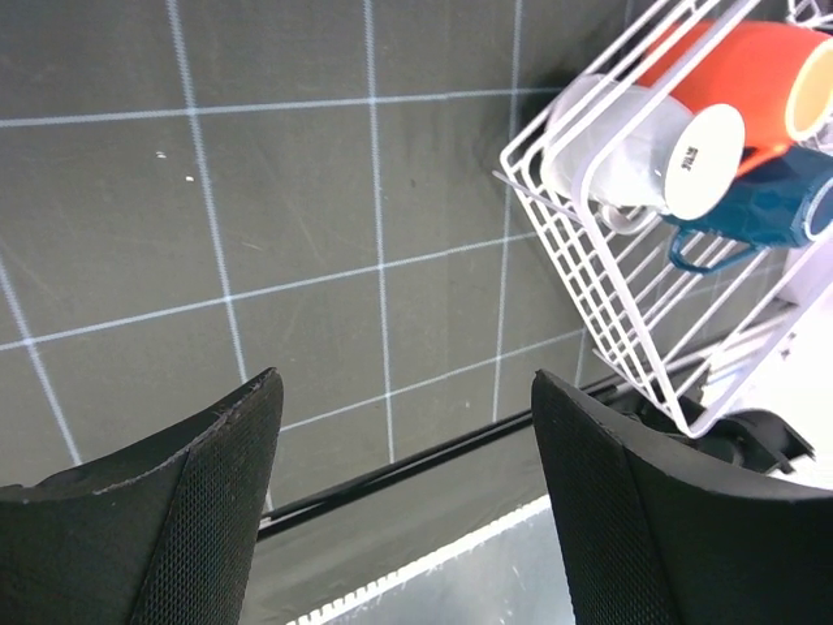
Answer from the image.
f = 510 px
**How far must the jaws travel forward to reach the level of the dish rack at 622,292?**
It's 13.5 cm.

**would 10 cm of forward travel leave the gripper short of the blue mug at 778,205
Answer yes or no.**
yes

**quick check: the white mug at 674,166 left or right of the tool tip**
Should be right.

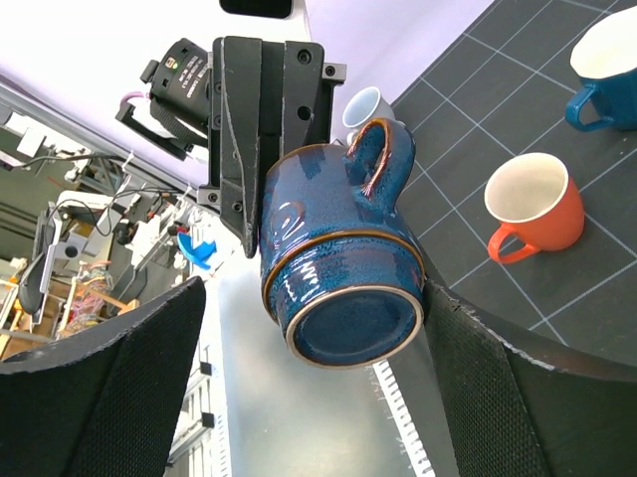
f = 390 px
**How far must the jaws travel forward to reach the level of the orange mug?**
It's 23.9 cm.

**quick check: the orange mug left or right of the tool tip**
Should be right.

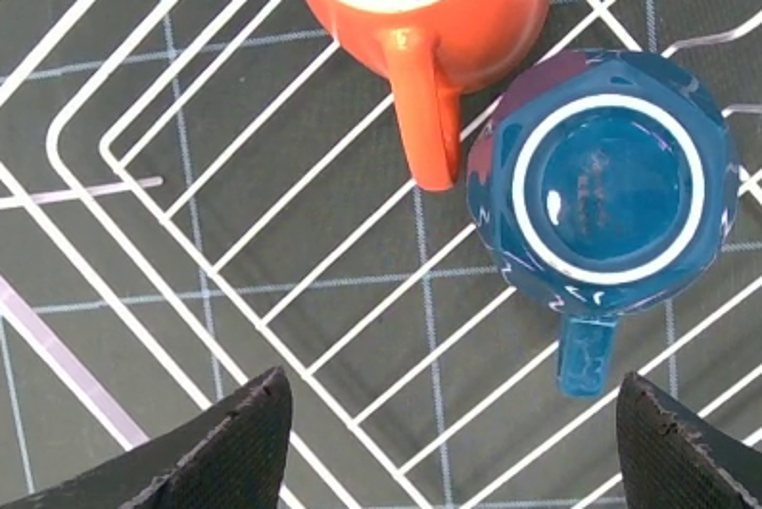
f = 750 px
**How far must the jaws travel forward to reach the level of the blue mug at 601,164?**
It's 6.3 cm.

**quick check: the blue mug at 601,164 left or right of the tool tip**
Should be right.

